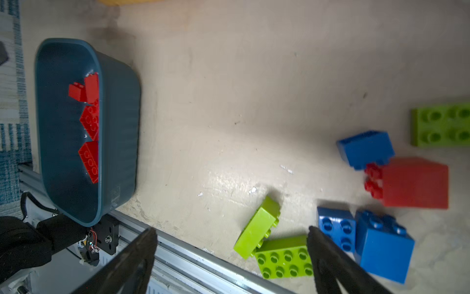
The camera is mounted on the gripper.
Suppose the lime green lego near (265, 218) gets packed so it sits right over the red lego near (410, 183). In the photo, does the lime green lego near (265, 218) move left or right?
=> right
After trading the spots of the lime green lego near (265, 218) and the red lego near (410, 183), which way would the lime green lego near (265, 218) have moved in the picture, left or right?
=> right
